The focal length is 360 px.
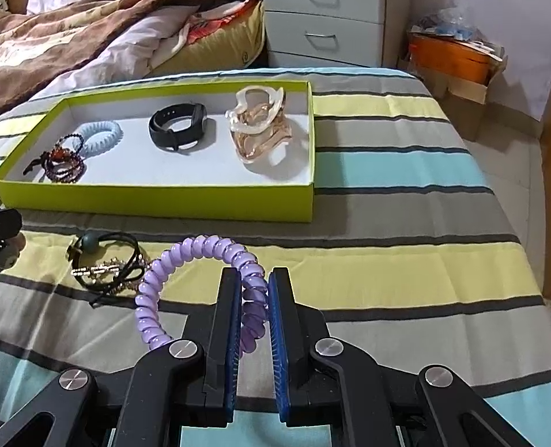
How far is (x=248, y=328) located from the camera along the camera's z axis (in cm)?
12.1

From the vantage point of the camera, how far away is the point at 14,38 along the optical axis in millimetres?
1105

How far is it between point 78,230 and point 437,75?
1.139 metres

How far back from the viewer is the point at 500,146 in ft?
3.617

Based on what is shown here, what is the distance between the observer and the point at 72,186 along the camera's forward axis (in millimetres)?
225

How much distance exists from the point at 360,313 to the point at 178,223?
13.5 cm

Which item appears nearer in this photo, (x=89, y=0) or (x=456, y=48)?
(x=456, y=48)

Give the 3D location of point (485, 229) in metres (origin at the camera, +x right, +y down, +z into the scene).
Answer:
(0.149, 0.007, 0.222)

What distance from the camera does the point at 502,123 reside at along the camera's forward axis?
3.917ft

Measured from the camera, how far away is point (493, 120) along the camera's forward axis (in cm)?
120.6

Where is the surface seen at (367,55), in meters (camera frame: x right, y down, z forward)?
(0.272, -0.474, 0.914)

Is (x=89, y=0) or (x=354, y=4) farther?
(x=89, y=0)

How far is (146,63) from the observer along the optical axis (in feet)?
2.439

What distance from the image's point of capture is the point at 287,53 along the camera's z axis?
1.038 m

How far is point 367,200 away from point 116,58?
2.186ft

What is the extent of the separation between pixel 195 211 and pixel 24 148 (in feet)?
0.678

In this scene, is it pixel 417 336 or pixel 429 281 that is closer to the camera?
pixel 417 336
